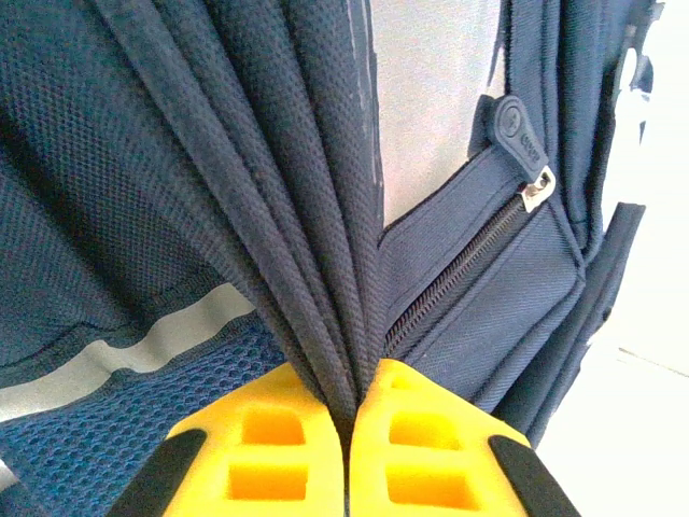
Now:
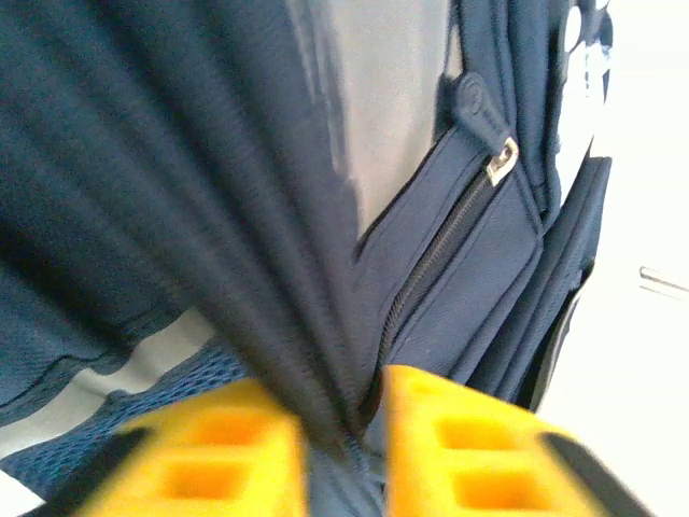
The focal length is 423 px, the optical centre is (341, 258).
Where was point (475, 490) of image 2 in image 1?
on the gripper
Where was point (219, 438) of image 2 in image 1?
on the gripper
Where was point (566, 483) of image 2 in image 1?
on the gripper
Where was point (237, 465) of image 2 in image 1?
on the gripper
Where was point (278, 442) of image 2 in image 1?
on the gripper
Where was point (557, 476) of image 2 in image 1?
on the gripper
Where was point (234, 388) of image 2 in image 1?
on the gripper
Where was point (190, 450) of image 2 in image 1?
on the gripper
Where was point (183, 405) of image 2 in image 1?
on the gripper
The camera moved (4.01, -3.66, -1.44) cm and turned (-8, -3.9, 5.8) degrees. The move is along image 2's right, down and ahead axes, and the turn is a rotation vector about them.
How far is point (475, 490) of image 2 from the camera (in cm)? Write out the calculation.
Same point in image 1: it moves with the camera, so can't triangulate
Depth by eye ≈ 5.7 cm
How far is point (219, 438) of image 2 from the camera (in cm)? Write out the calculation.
Same point in image 1: it moves with the camera, so can't triangulate
Depth by eye ≈ 7.0 cm
